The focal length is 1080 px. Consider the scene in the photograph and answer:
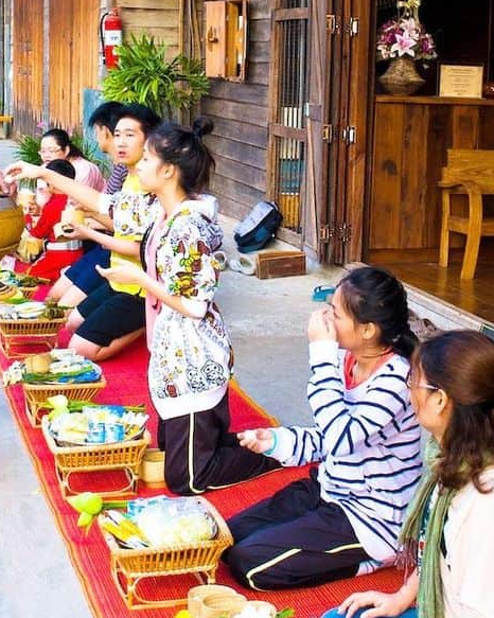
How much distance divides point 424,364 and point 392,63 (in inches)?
247

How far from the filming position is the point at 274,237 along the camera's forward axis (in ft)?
26.9

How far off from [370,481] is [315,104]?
441 centimetres

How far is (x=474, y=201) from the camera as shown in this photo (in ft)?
25.7

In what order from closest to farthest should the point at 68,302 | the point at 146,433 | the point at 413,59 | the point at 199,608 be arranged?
the point at 199,608, the point at 146,433, the point at 68,302, the point at 413,59

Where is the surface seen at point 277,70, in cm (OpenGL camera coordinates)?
(24, 184, -822)

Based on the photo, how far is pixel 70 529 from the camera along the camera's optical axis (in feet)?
13.1

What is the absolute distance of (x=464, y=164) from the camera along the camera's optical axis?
312 inches

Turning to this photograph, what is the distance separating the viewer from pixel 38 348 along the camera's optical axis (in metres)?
6.22

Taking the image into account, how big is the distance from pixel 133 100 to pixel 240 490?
5790 mm

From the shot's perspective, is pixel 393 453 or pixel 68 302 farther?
pixel 68 302

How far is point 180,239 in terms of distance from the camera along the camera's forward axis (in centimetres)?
401

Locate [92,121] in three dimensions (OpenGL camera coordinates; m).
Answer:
(-0.82, 1.00, -5.69)

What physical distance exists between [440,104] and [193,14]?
3.20 metres

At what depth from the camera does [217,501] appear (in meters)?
4.28

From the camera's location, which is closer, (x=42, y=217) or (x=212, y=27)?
(x=42, y=217)

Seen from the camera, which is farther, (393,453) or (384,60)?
(384,60)

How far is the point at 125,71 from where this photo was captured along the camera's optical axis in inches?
377

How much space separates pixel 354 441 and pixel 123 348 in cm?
282

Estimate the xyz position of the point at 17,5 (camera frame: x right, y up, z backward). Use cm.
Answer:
(-378, 497, -1722)

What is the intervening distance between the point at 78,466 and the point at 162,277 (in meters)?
0.79

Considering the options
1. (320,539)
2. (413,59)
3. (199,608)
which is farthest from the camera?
(413,59)

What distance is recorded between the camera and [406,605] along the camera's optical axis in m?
3.02
